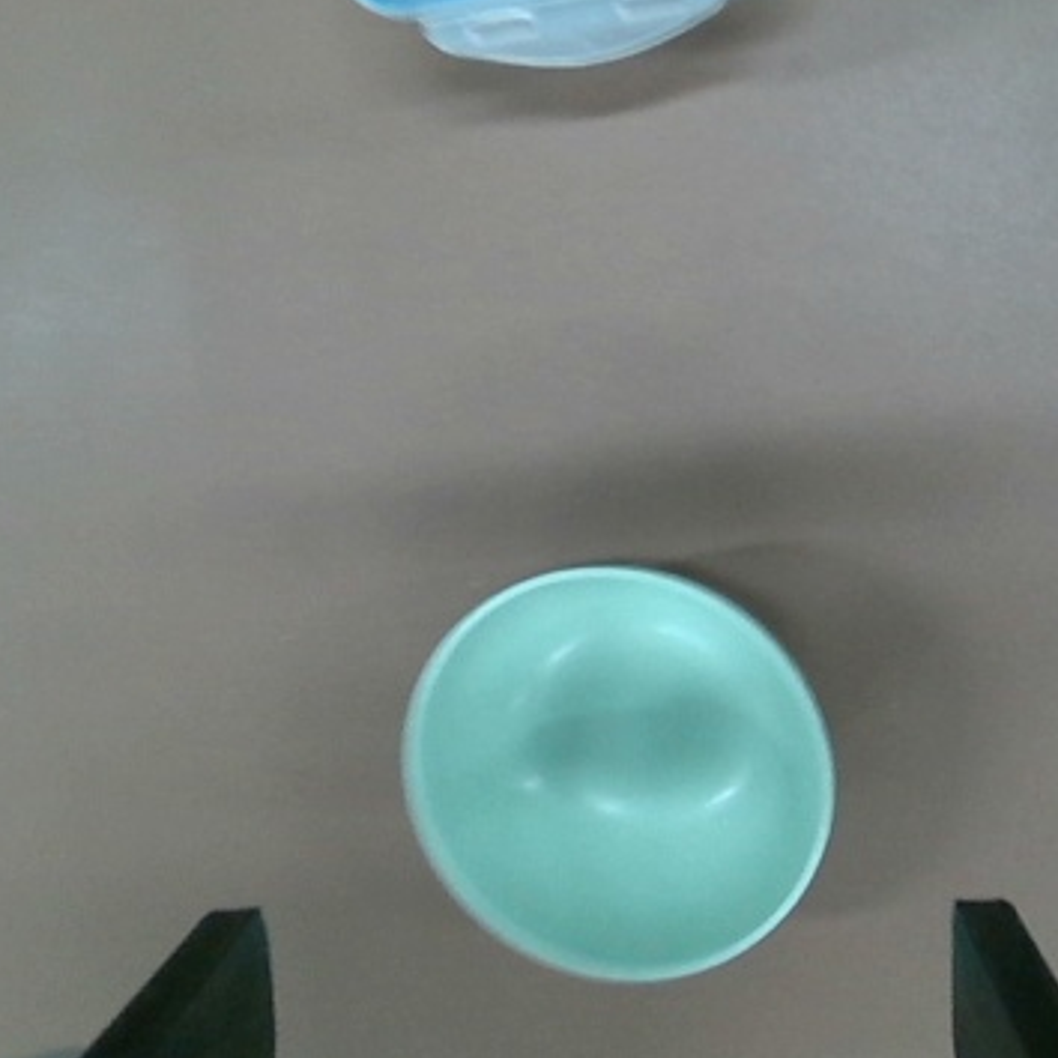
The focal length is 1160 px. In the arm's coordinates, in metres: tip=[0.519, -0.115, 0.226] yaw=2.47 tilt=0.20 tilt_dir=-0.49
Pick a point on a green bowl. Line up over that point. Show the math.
Green bowl: at (617, 766)
Going straight down, the gripper lands at: (788, 575)
Gap right in the picture ~ -0.058 m
Gap up in the picture ~ -0.068 m
Picture right, in the arm's axes = (cos(yaw), sin(yaw)) = (cos(2.47), sin(2.47)) = (-0.783, 0.622)
Picture up, in the arm's axes = (-sin(yaw), cos(yaw)) = (-0.622, -0.783)
Move = gap right * picture right + gap up * picture up = -0.058 * (-0.783, 0.622) + (-0.068) * (-0.622, -0.783) = (0.088, 0.017) m
Goal = tip + move = (0.519, -0.115) + (0.088, 0.017) = (0.607, -0.098) m
Length of the move = sqrt(0.088**2 + 0.017**2) = 0.090 m
Lined up to begin with (within 0.02 m)? 0.090 >= 0.02, so no
